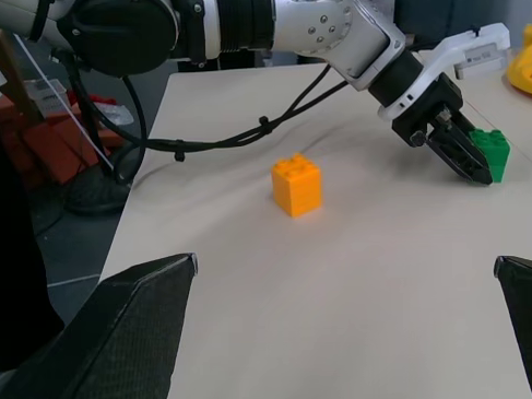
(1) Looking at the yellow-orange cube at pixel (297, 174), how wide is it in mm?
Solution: 39
